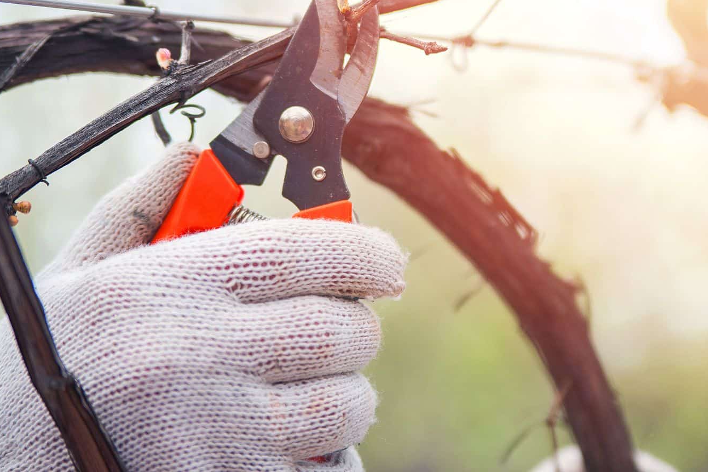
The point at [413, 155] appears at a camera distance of 15 in.
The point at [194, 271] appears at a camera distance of 10 in.
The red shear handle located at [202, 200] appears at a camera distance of 12 in.
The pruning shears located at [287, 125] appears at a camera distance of 11 in.
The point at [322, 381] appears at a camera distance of 11 in.
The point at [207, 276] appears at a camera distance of 10 in.
